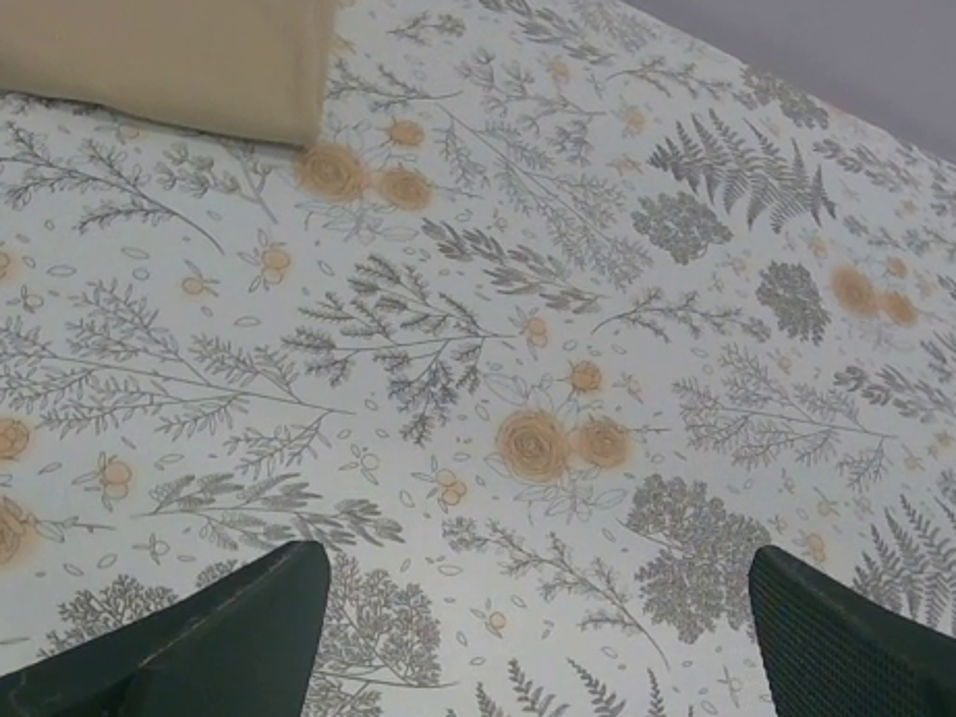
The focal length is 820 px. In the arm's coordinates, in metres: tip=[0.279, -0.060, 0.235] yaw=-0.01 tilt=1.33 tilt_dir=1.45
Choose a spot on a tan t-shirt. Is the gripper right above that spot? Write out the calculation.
Tan t-shirt: at (204, 44)
Where the gripper would land: (317, 713)
Error right in the picture ≈ -0.099 m
Error up in the picture ≈ 0.313 m
Picture right, in the arm's axes = (cos(yaw), sin(yaw)) = (cos(-0.01), sin(-0.01)) = (1.000, -0.010)
Picture up, in the arm's axes = (-sin(yaw), cos(yaw)) = (0.010, 1.000)
Move = error right * picture right + error up * picture up = -0.099 * (1.000, -0.010) + 0.313 * (0.010, 1.000) = (-0.096, 0.314) m
New position = tip + move = (0.279, -0.060) + (-0.096, 0.314) = (0.183, 0.254) m
Length of the move = sqrt((-0.096)^2 + 0.314^2) = 0.328 m
Lined up (within 0.02 m)? 0.328 >= 0.02, so no
